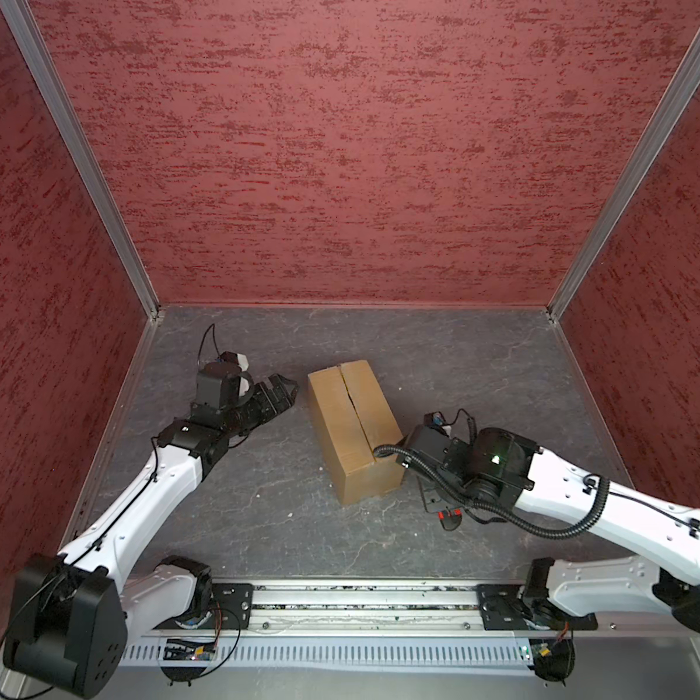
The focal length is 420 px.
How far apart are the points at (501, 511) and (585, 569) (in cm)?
27.2
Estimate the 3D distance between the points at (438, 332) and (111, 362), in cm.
86.3
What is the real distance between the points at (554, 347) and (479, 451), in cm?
78.9
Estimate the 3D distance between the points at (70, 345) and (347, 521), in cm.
68.6
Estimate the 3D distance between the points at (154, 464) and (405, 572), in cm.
52.3
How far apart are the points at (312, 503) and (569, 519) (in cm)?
52.7
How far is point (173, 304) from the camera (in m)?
1.26
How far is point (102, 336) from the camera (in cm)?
102.0
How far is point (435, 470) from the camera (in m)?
0.54
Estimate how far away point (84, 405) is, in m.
0.94
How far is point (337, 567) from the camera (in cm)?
80.2
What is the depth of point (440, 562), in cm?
80.9
